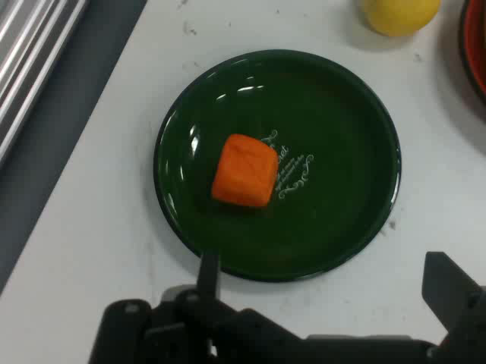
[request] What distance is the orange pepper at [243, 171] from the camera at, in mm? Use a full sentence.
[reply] The camera sees the orange pepper at [243, 171] at a depth of 386 mm.
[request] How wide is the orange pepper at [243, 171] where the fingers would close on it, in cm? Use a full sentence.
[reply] From the image, the width of the orange pepper at [243, 171] is estimated at 5.3 cm.
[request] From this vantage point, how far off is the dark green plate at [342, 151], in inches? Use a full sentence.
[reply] The dark green plate at [342, 151] sits 17.0 in from the camera.
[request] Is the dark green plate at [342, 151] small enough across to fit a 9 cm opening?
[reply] no
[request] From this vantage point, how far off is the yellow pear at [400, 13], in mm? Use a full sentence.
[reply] Measured from the camera, the yellow pear at [400, 13] is 430 mm away.
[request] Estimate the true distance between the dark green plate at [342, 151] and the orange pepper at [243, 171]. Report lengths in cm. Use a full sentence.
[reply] A straight line from the dark green plate at [342, 151] to the orange pepper at [243, 171] would be 10.6 cm long.
